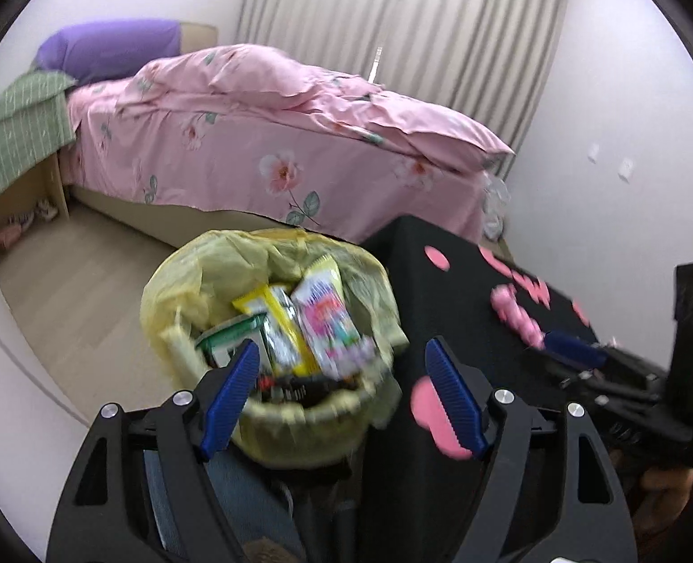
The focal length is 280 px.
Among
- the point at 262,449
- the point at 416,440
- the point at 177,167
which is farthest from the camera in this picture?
the point at 177,167

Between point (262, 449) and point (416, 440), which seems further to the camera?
point (262, 449)

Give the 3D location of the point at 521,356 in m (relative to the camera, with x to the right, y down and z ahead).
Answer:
(0.218, 0.094, 0.284)

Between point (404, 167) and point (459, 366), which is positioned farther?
point (404, 167)

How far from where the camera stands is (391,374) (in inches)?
9.29

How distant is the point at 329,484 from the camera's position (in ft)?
0.72

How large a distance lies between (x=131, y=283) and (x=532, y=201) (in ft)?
7.26

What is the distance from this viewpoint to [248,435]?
18.5 cm

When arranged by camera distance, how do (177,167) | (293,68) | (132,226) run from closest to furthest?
(293,68) < (177,167) < (132,226)

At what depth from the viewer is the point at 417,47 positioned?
153.8 centimetres

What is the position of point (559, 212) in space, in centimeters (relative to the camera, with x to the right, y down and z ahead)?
(119.7, -37.3, 116.4)

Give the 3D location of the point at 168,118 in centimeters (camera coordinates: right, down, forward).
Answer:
(-51.4, -47.0, 56.8)

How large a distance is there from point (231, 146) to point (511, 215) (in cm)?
192.8

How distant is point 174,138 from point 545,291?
1021 mm

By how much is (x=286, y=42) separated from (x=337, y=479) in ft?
9.04

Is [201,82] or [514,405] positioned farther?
[201,82]

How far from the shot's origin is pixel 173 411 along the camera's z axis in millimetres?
63

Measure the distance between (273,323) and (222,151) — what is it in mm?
547

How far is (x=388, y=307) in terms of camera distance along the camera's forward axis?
0.931ft

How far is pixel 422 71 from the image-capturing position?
166.4 cm

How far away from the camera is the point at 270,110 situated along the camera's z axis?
53.3 centimetres

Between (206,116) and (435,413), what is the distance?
777mm

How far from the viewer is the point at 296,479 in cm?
21.4
